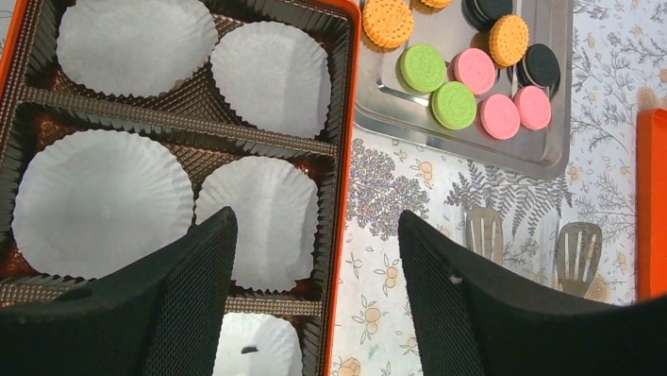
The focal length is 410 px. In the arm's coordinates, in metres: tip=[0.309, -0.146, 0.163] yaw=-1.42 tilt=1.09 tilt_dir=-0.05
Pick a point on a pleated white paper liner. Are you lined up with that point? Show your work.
Pleated white paper liner: at (138, 33)
Going straight down, the gripper lands at: (244, 227)
Offset right in the image ≈ -0.079 m
Offset up in the image ≈ 0.129 m
Image right, in the arm's axes = (cos(yaw), sin(yaw)) = (cos(-1.42), sin(-1.42)) = (0.150, -0.989)
Image up, in the arm's axes = (-sin(yaw), cos(yaw)) = (0.989, 0.150)
Move = offset right · image right + offset up · image up = -0.079 · (0.150, -0.989) + 0.129 · (0.989, 0.150) = (0.116, 0.097) m
Goal = tip + move = (0.309, -0.146) + (0.116, 0.097) = (0.425, -0.049) m
Length of the move = √(0.116² + 0.097²) = 0.151 m
Lined up (within 0.02 m)? 0.151 ≥ 0.02, so no
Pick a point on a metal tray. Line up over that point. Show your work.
Metal tray: at (393, 113)
Going straight down, the gripper lands at: (244, 227)
Offset right in the image ≈ 0.126 m
Offset up in the image ≈ 0.098 m
Image right, in the arm's axes = (cos(yaw), sin(yaw)) = (cos(-1.42), sin(-1.42)) = (0.150, -0.989)
Image up, in the arm's axes = (-sin(yaw), cos(yaw)) = (0.989, 0.150)
Move = offset right · image right + offset up · image up = 0.126 · (0.150, -0.989) + 0.098 · (0.989, 0.150) = (0.116, -0.110) m
Goal = tip + move = (0.309, -0.146) + (0.116, -0.110) = (0.425, -0.256) m
Length of the move = √(0.116² + (-0.110)²) = 0.160 m
Lined up before moving (within 0.02 m)? 0.160 ≥ 0.02, so no
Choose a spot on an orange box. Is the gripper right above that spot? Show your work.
Orange box: at (43, 107)
Going straight down, the gripper lands at: (244, 227)
Offset right in the image ≈ -0.122 m
Offset up in the image ≈ 0.064 m
Image right, in the arm's axes = (cos(yaw), sin(yaw)) = (cos(-1.42), sin(-1.42)) = (0.150, -0.989)
Image up, in the arm's axes = (-sin(yaw), cos(yaw)) = (0.989, 0.150)
Move = offset right · image right + offset up · image up = -0.122 · (0.150, -0.989) + 0.064 · (0.989, 0.150) = (0.045, 0.130) m
Goal = tip + move = (0.309, -0.146) + (0.045, 0.130) = (0.354, -0.016) m
Length of the move = √(0.045² + 0.130²) = 0.138 m
Lined up (within 0.02 m)? 0.138 ≥ 0.02, so no
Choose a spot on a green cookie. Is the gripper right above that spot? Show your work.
Green cookie: at (424, 71)
Going straight down, the gripper lands at: (244, 227)
Offset right in the image ≈ 0.151 m
Offset up in the image ≈ 0.138 m
Image right, in the arm's axes = (cos(yaw), sin(yaw)) = (cos(-1.42), sin(-1.42)) = (0.150, -0.989)
Image up, in the arm's axes = (-sin(yaw), cos(yaw)) = (0.989, 0.150)
Move = offset right · image right + offset up · image up = 0.151 · (0.150, -0.989) + 0.138 · (0.989, 0.150) = (0.159, -0.129) m
Goal = tip + move = (0.309, -0.146) + (0.159, -0.129) = (0.468, -0.275) m
Length of the move = √(0.159² + (-0.129)²) = 0.205 m
Lined up (within 0.02 m)? 0.205 ≥ 0.02, so no
